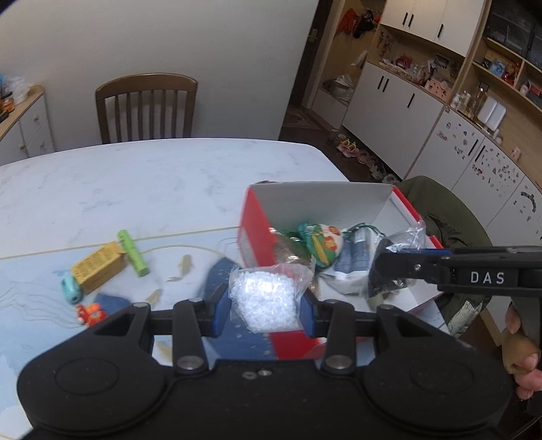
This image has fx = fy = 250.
Prompt: depth from camera for the yellow carton seen at (98,267)
[cm]
Response: 26.9 centimetres

Prompt: How far away from the viewer does the teal roll seen at (71,288) sit (cm)?
Response: 24.4 centimetres

Prompt: Of the small orange toy seen at (90,313) and the green jacket seen at (447,217), which sits deeper in the scene?
Response: The green jacket

Prompt: depth from camera for the red box seen at (257,230)
[cm]
Response: 29.9 centimetres

Prompt: So how far away from us is the wooden chair seen at (147,82) in this picture (cm)?
Response: 84.2 centimetres

Prompt: Camera-to-green tube seen at (134,252) range (cm)?
Response: 31.6 centimetres

Prompt: Distance from camera: which is greater, the spot at pixel (294,256) or the spot at pixel (354,197)?
Response: The spot at pixel (354,197)

